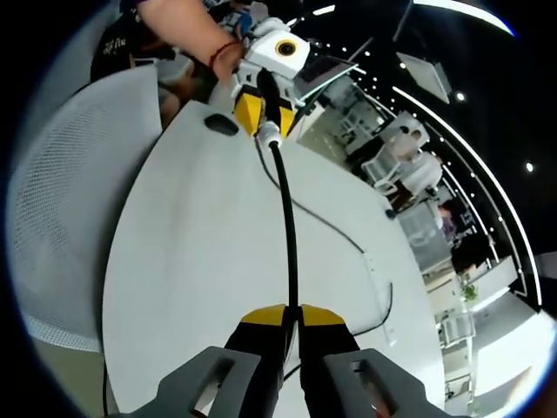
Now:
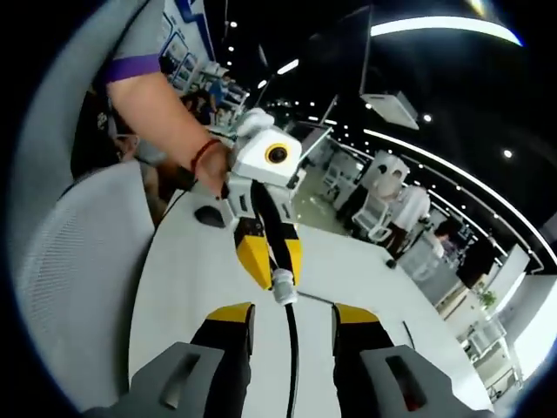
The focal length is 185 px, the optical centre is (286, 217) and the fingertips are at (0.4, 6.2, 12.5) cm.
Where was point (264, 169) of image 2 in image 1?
[273, 59]
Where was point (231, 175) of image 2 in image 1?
[243, 61]
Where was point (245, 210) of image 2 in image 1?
[249, 81]
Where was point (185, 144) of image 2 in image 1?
[207, 44]
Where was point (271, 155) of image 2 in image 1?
[280, 48]
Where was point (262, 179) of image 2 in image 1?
[270, 68]
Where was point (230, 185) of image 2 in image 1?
[240, 66]
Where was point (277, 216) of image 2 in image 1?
[277, 92]
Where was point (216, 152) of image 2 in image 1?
[233, 50]
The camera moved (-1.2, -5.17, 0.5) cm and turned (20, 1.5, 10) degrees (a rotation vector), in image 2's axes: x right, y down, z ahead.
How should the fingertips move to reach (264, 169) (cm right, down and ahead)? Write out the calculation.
In image 1: (273, 59)
Lens distortion: too large to triangulate
Estimated depth ≈ 21.3 cm
Right of the camera ≈ -2.6 cm
Down from the camera ≈ -5.7 cm
From the fingertips = (right, down, depth) - fingertips = (-2.6, -5.7, 21.3) - (0.4, 6.2, 12.5) = (-3.0, -11.9, 8.8) cm
Is that point where the fingertips would close? no
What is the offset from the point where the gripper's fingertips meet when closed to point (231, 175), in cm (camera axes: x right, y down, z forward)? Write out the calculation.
In image 1: (243, 61)
Lens distortion: too large to triangulate
Estimated depth ≈ 20.5 cm
Right of the camera ≈ -6.4 cm
Down from the camera ≈ -4.9 cm
From the fingertips = (right, down, depth) - fingertips = (-6.4, -4.9, 20.5) - (0.4, 6.2, 12.5) = (-6.8, -11.1, 8.0) cm
Is that point where the fingertips would close? no
